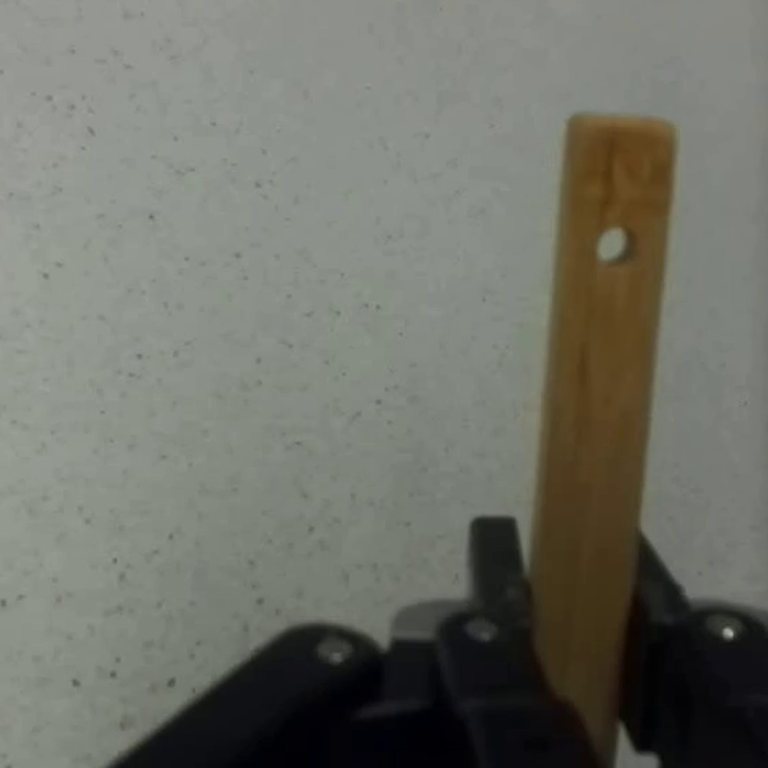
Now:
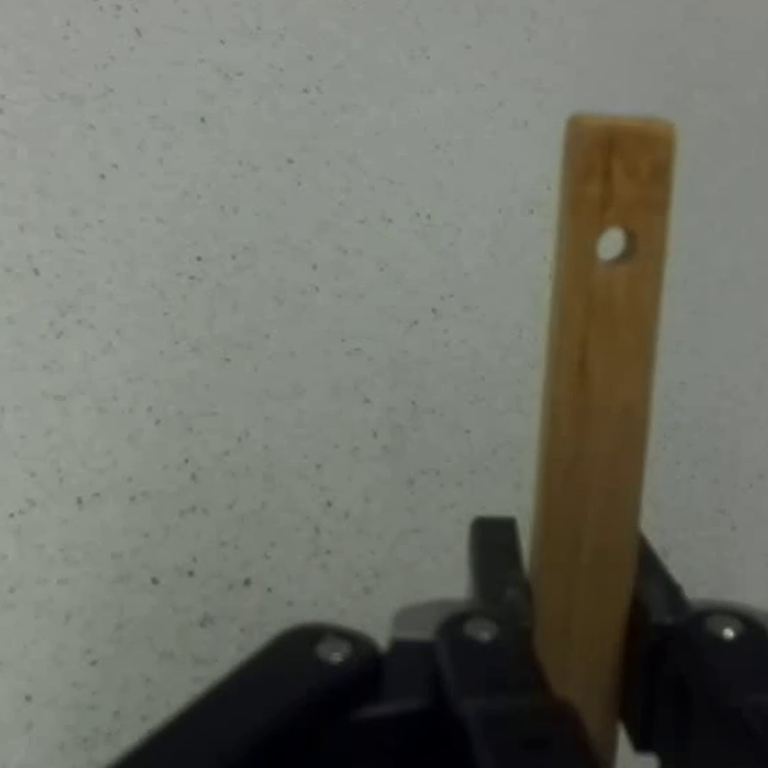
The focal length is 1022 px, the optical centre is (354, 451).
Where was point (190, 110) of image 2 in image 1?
[171, 128]
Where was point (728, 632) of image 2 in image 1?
on the gripper
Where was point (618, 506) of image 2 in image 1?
on the gripper
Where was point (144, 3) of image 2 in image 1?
[128, 21]
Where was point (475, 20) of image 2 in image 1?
[460, 37]
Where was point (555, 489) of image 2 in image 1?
on the gripper
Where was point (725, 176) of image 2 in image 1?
[706, 193]
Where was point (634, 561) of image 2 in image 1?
on the gripper
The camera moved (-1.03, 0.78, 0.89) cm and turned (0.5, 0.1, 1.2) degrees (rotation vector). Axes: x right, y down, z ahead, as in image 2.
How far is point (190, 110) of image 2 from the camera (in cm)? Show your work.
Same point in image 1: (171, 128)
Lens distortion: small
With the camera's turn undone = (171, 128) rotated by (-0.5, -0.1, -1.2) degrees = (163, 142)
Shift in y = 142 - 110 = 32 px
Pixels from centre = 142 - 451 = -309 px
Depth = (focal length * move down - pixels from centre * move ahead) / shift = (1022 * 0.78 - (-309) * 0.89) / 32 = (797.16 - (-275.01)) / 32 = 1072.17 / 32 = 33.5 cm
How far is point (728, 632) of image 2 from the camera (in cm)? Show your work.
Same point in image 1: it moves with the camera, so can't triangulate
Depth ≈ 12.6 cm
